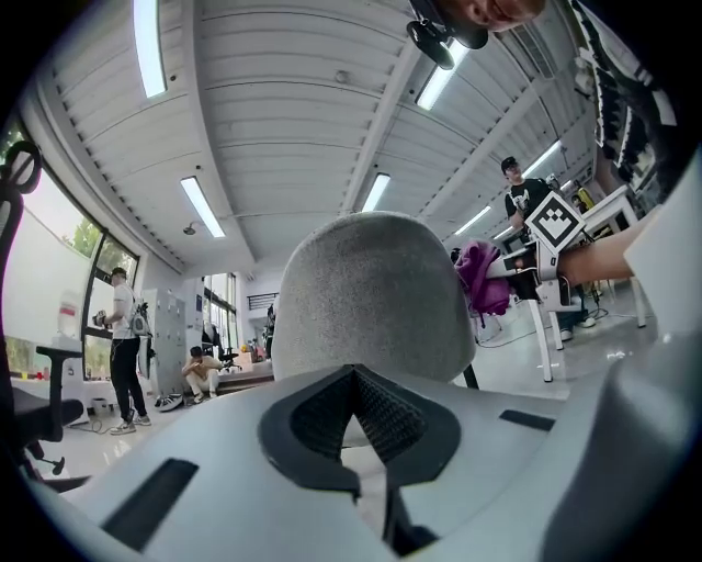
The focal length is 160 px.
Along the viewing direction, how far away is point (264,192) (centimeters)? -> 225.4
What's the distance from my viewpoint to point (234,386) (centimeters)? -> 228.5
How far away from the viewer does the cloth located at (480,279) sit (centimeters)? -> 24.7
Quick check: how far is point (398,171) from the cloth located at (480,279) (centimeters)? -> 296.2
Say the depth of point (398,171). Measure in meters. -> 2.465
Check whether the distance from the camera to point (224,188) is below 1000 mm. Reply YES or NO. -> NO
